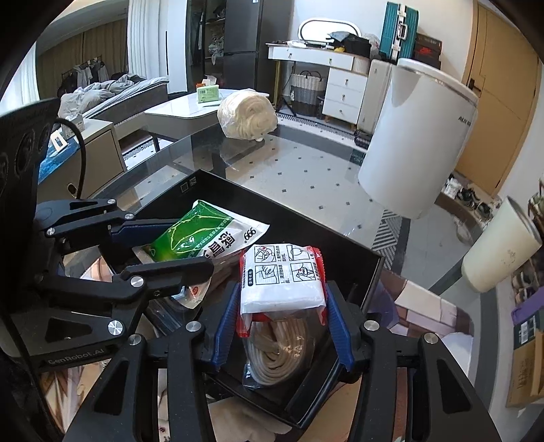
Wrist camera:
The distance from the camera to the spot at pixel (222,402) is 8.6 centimeters.
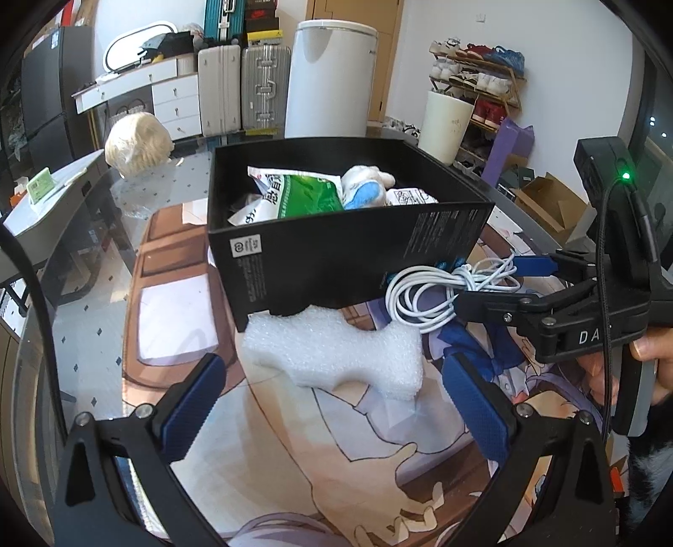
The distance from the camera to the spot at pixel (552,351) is 8.1 centimeters.
